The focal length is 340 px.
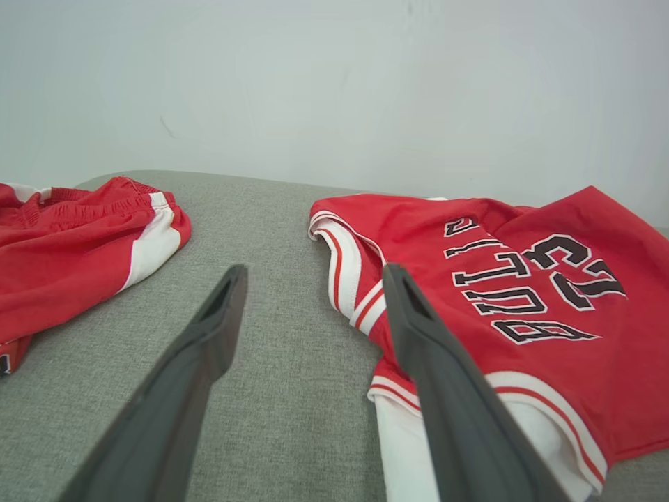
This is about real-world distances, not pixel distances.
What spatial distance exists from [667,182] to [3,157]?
1.23 metres

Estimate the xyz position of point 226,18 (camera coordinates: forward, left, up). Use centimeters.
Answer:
(48.2, 16.2, 35.0)

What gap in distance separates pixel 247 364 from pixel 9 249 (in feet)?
0.54

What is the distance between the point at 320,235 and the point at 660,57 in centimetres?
65.5

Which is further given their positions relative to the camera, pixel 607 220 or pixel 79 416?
pixel 607 220

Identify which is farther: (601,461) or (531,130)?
(531,130)

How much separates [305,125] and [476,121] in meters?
0.28

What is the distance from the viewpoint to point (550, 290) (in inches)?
10.55

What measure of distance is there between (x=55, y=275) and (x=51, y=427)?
3.80 inches

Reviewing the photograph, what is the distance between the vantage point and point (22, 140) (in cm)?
54.5

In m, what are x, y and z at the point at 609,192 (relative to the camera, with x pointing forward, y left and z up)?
(0.645, -0.508, 0.109)

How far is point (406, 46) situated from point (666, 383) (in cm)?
50.3

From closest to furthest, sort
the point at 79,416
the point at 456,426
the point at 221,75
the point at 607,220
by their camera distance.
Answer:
1. the point at 456,426
2. the point at 79,416
3. the point at 607,220
4. the point at 221,75

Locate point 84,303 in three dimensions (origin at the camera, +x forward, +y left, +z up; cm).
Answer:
(20.0, 15.7, -3.3)

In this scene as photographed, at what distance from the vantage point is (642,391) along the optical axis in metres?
0.22

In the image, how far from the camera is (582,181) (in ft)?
2.08

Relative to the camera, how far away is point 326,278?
0.27 metres

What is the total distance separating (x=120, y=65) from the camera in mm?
502

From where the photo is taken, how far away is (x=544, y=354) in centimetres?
21.2

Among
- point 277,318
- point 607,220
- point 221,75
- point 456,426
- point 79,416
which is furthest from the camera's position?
point 221,75

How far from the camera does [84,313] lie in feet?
0.68

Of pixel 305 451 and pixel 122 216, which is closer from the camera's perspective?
pixel 305 451

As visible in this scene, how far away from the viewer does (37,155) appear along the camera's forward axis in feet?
1.83
